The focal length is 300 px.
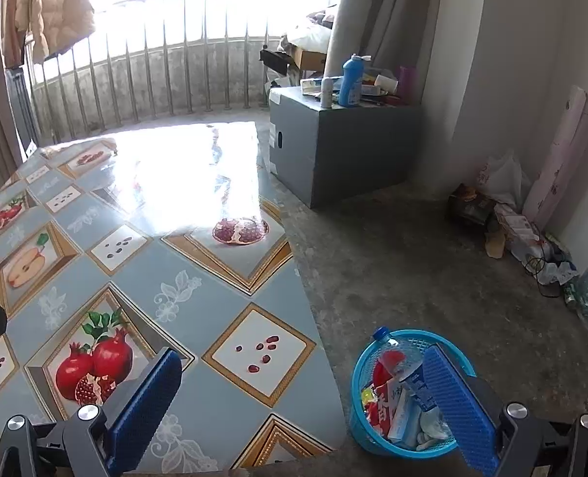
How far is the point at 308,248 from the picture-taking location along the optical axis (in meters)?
1.01

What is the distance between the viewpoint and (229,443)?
0.538 feet

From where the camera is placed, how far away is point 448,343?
0.50m

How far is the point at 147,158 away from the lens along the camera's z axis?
46.7cm

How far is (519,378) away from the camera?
2.065ft

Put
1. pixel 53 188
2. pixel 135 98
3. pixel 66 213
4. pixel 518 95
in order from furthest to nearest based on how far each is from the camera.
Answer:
1. pixel 135 98
2. pixel 518 95
3. pixel 53 188
4. pixel 66 213

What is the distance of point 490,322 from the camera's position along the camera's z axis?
0.79 metres

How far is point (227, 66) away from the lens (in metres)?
1.97

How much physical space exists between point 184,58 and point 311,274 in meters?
1.93

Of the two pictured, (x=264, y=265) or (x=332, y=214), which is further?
(x=332, y=214)

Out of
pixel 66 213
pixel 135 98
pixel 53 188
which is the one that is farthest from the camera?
pixel 135 98

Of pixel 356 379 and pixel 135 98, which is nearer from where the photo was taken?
pixel 356 379

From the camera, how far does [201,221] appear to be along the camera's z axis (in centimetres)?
34.0

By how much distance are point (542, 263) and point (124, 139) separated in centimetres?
143.1

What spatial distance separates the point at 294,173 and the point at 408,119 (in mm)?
541

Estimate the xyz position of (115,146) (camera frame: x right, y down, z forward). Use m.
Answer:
(-0.361, -0.195, 0.517)

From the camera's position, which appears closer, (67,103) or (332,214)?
(332,214)

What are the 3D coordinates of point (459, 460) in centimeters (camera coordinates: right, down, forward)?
(39.1, 51.2, 48.1)

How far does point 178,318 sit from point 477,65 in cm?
130.9

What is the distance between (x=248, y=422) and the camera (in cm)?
17.7

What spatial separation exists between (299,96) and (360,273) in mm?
680

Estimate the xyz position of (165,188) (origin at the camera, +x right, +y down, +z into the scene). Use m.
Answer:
(-0.181, -0.074, 0.395)

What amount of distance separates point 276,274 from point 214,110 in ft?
7.27
